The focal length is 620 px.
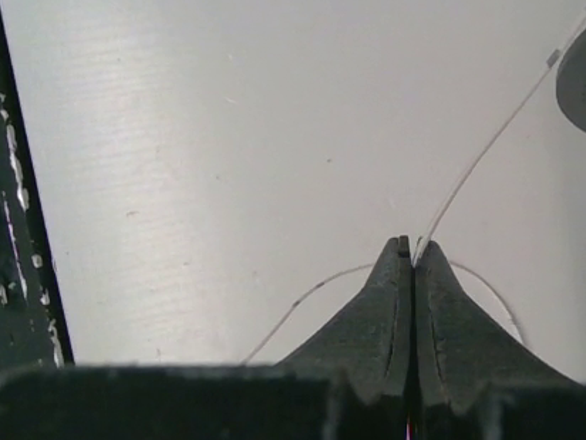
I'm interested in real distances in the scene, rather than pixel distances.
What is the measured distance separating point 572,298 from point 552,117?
0.291ft

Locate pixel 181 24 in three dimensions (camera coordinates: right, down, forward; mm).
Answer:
(-51, -91, 296)

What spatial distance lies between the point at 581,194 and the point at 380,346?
232 mm

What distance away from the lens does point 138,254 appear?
308 millimetres

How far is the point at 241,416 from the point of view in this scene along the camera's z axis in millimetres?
34

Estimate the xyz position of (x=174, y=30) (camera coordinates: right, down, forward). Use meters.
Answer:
(-0.054, -0.088, 0.297)

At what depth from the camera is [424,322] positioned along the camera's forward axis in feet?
0.304

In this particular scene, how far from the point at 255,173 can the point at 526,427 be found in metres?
0.271

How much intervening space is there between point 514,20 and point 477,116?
0.161 ft

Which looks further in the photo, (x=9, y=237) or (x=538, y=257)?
(x=9, y=237)

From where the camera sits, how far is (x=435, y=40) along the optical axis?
0.280m

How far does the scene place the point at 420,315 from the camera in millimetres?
95

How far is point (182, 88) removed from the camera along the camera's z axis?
299mm

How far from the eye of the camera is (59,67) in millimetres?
306

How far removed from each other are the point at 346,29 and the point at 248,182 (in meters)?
0.086

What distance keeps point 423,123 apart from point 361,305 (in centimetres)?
19.8

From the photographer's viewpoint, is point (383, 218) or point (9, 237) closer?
point (383, 218)

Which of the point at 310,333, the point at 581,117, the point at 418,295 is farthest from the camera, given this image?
the point at 310,333

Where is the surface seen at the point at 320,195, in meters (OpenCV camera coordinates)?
(0.014, -0.012, 0.294)

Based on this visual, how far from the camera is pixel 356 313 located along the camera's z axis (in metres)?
0.098

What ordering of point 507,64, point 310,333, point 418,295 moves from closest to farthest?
point 418,295, point 507,64, point 310,333

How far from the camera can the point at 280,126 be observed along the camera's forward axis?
0.965 feet

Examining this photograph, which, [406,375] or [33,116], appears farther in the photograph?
[33,116]
